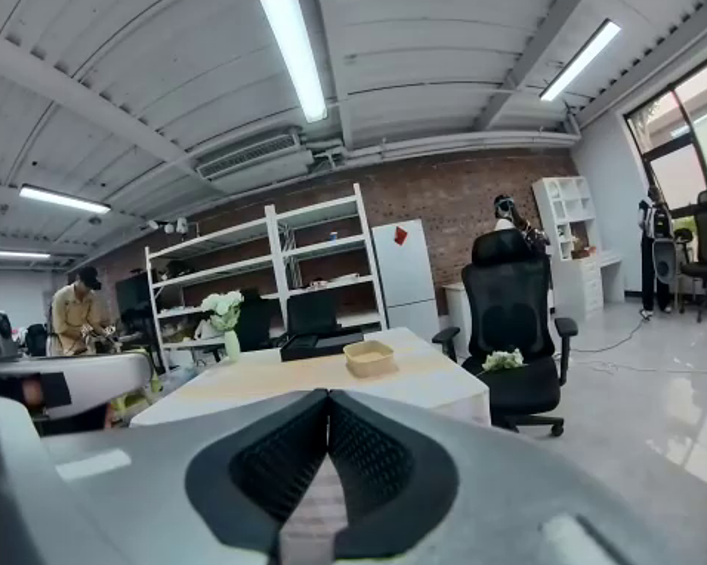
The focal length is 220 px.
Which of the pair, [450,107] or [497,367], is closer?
[497,367]

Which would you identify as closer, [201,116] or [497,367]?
[497,367]

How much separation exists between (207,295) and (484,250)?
336.7cm

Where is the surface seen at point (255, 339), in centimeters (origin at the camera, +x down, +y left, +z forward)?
(54.7, 92.6, 195.8)

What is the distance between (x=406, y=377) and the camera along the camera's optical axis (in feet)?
1.61

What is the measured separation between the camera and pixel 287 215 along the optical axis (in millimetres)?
2211

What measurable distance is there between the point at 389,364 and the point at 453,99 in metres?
3.00

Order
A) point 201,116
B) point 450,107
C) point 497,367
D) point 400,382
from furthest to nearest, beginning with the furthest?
point 450,107 > point 201,116 > point 497,367 > point 400,382

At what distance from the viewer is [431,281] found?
219.4 centimetres

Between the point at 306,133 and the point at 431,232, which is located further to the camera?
the point at 431,232

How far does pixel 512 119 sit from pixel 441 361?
3.80 meters

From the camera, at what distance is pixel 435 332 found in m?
2.21

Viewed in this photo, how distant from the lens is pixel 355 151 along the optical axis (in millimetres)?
2373

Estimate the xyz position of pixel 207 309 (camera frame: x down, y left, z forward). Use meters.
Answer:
(0.106, 0.549, 0.738)

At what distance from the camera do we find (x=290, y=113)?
1.88 meters

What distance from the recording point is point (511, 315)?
111.0 cm

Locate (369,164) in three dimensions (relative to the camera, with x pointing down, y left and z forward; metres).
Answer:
(-1.563, -0.227, 2.777)

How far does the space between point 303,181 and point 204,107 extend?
1532 mm

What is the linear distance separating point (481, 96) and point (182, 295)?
193.64 inches

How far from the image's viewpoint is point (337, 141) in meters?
2.37

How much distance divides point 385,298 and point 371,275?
0.26 meters

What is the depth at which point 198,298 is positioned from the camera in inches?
113.78

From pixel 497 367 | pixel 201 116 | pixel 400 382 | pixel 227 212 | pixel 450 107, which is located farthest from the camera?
pixel 227 212
